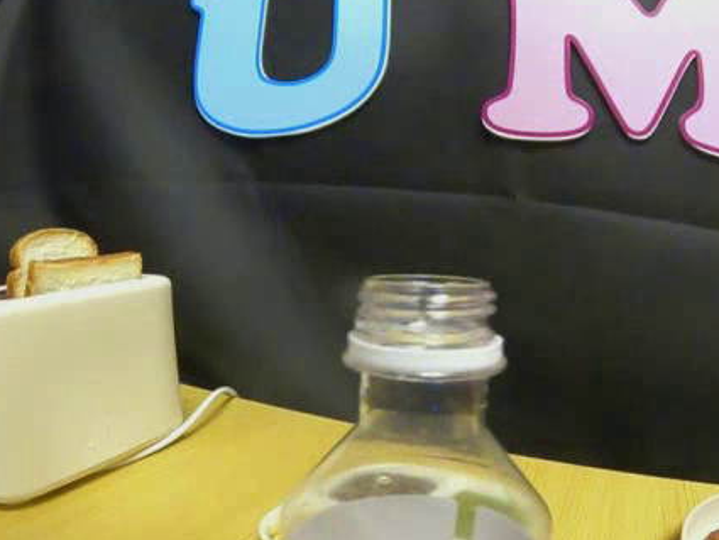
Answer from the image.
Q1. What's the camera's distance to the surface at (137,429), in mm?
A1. 408 mm

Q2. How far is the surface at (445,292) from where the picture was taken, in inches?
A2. 3.9 in

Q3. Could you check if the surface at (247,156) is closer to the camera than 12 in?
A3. no

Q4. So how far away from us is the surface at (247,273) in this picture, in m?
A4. 0.633 m

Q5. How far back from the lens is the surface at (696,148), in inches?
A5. 17.1 in

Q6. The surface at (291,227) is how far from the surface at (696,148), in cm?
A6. 42.3 cm

